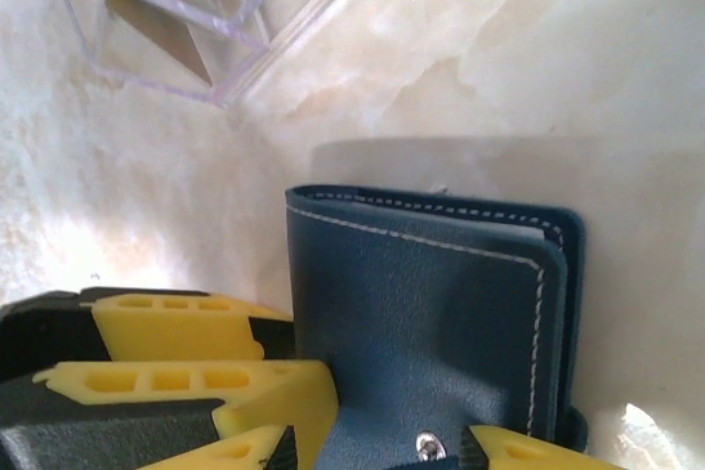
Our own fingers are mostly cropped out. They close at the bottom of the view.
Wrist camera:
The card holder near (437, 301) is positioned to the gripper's right.
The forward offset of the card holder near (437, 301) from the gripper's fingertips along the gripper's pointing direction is 0.02 m.
